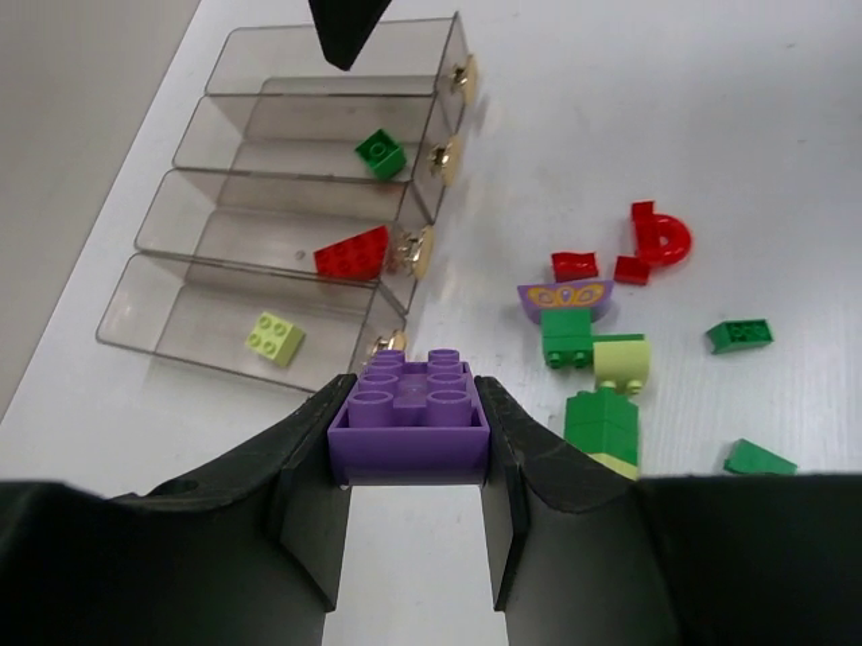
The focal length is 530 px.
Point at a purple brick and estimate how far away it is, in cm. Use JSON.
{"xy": [423, 436], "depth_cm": 10.4}
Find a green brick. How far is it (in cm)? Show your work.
Pixel: (381, 154)
Edge pixels: (368, 167), (396, 144)
Span in pixels = √((396 - 368)² + (167 - 144)²) = 36 px
Real span ≈ 3.1 cm
Depth = focal length · real span / span in pixels = 530 · 3.1 / 36 = 45.6 cm
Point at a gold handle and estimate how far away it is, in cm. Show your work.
Pixel: (445, 160)
Edge pixels: (445, 144), (445, 185)
Span in pixels = 185 - 144 = 41 px
Real span ≈ 3.2 cm
Depth = focal length · real span / span in pixels = 530 · 3.2 / 41 = 41.4 cm
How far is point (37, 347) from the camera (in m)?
0.493
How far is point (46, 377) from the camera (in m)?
0.478
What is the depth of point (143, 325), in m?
0.443
